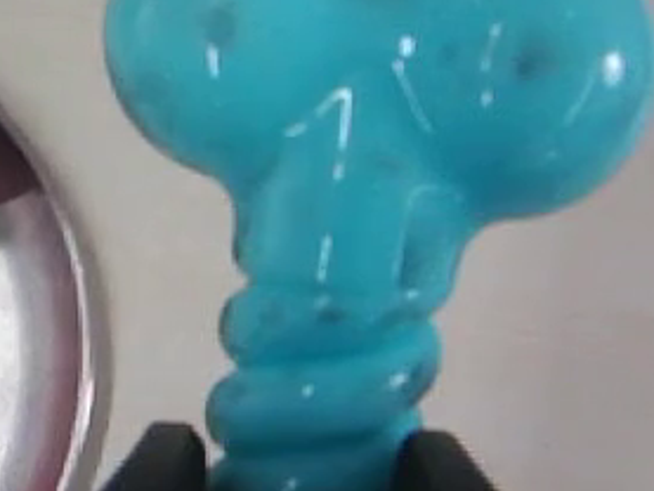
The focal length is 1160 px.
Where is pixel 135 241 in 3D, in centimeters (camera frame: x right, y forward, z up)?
(-6.7, 40.2, 0.1)

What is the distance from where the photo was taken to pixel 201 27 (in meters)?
0.11

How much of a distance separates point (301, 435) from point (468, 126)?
33mm

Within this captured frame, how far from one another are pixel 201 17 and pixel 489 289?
1.007 feet

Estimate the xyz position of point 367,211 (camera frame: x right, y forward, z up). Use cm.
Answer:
(0.4, 11.0, 0.3)

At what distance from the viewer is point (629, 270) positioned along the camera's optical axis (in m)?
0.41

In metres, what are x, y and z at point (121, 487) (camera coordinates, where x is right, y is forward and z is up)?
(-0.018, 0.100, -0.021)

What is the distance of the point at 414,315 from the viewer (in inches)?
4.51

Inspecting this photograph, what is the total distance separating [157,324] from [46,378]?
0.135ft

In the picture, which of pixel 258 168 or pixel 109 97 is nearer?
pixel 258 168

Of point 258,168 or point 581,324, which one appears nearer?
point 258,168

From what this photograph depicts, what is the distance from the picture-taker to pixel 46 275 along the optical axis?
39.1cm

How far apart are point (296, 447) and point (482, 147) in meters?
0.03

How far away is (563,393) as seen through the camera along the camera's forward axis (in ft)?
1.31

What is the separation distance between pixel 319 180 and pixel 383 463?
1.13 inches

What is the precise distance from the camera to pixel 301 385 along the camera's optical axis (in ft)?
0.36

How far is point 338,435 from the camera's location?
112 millimetres

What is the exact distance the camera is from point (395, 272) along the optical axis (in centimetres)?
11.1

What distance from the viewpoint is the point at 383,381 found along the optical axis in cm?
11.3
